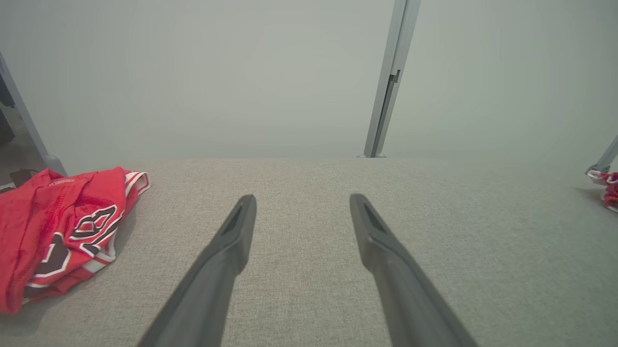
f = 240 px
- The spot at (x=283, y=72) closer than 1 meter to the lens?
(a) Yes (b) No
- a
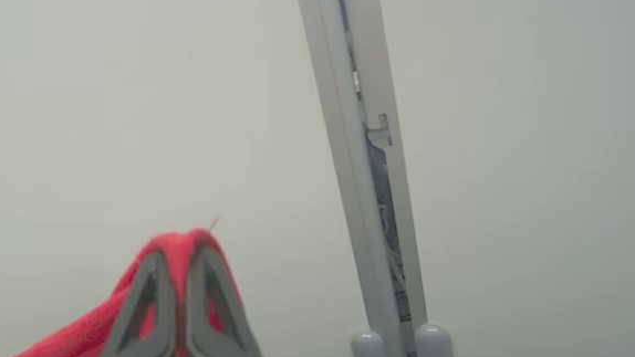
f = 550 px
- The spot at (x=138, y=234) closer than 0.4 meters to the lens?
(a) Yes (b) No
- b
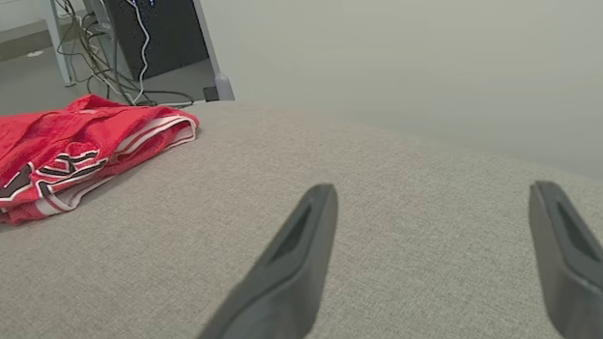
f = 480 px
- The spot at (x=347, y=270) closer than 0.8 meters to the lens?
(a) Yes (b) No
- a
